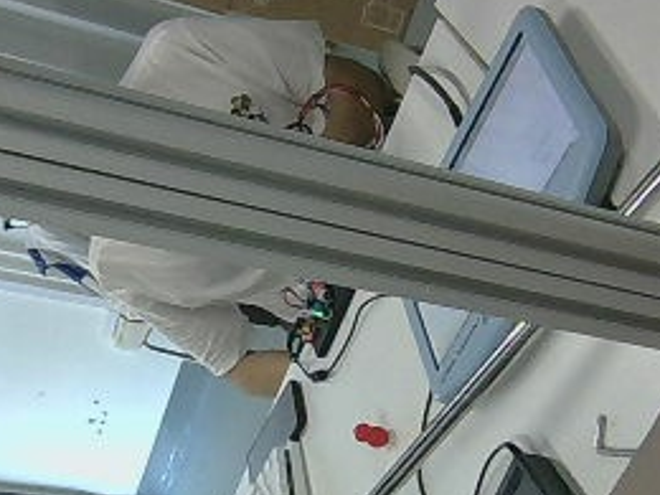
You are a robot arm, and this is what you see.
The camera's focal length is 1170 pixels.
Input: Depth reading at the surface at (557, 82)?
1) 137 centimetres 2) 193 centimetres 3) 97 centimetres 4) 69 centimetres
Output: 3) 97 centimetres
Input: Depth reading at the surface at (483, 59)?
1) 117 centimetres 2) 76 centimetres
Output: 1) 117 centimetres
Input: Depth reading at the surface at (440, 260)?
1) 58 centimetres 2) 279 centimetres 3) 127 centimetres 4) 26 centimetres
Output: 1) 58 centimetres
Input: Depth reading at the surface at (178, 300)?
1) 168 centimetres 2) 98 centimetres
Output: 1) 168 centimetres
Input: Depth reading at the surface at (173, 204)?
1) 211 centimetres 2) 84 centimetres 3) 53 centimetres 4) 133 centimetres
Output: 3) 53 centimetres
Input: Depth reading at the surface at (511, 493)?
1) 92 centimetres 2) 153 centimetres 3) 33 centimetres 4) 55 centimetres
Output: 1) 92 centimetres
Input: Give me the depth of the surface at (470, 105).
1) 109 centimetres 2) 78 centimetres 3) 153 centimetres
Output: 1) 109 centimetres
